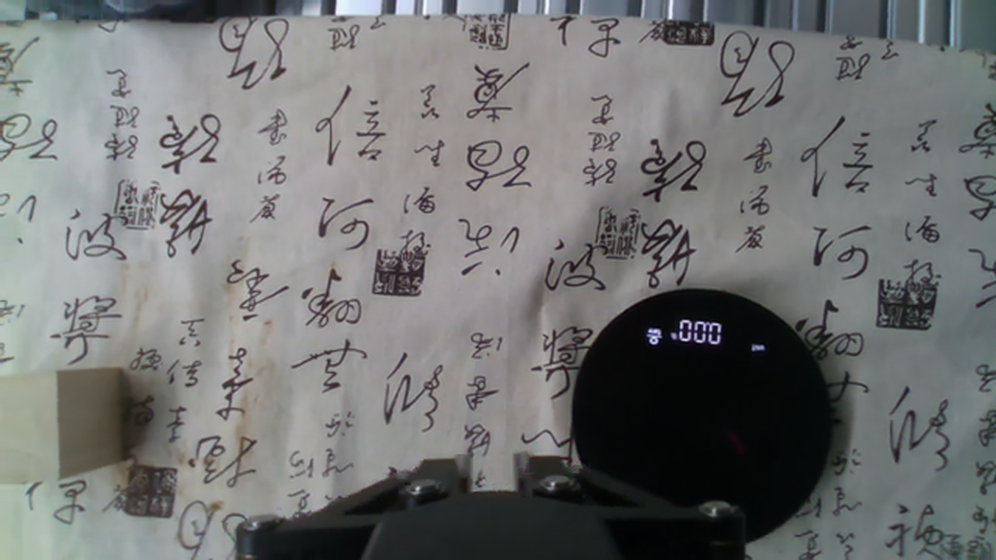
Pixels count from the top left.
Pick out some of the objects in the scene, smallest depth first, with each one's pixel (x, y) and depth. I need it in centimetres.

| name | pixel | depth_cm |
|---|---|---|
| light wooden block | [63, 423] | 38.4 |
| round black digital scale | [687, 397] | 40.3 |

